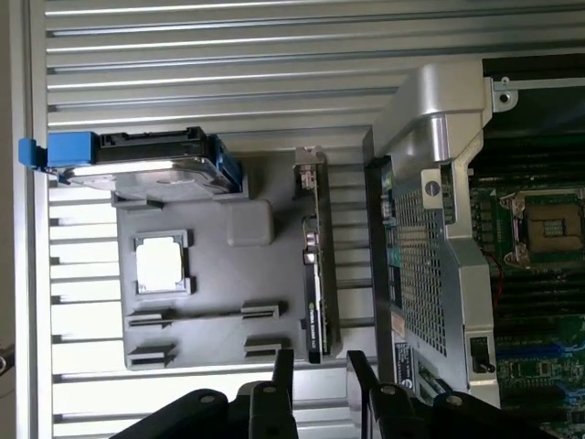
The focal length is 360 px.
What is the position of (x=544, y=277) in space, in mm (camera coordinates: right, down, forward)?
(246, 52, 346)

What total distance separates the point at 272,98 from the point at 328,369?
0.284 metres

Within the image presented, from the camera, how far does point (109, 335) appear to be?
1.205 feet

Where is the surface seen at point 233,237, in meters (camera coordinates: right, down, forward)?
(-0.036, 0.008, 0.225)

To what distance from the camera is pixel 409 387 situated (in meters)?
0.346

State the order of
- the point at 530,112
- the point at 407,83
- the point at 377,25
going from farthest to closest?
the point at 377,25
the point at 530,112
the point at 407,83

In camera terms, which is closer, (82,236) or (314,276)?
(314,276)

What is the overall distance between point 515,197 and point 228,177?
27.6 centimetres

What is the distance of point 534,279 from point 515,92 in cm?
21.9

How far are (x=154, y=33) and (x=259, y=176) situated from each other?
0.629 feet

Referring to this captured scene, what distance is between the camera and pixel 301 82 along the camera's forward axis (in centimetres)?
37.7

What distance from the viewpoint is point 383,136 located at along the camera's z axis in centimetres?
28.7

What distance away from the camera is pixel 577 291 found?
34.4 centimetres

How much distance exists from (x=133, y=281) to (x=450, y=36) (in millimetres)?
415

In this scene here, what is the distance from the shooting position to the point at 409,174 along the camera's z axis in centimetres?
27.2

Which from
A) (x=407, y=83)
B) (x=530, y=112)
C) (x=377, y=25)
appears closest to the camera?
(x=407, y=83)

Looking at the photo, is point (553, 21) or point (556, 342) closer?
point (556, 342)

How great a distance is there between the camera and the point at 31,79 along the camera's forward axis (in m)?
0.381

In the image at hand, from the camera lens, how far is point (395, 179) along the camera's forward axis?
312mm

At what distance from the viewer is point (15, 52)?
379 millimetres

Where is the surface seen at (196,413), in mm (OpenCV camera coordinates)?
(-23, 45, 85)

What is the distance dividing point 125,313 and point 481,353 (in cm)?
31.6

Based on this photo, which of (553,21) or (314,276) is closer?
(314,276)
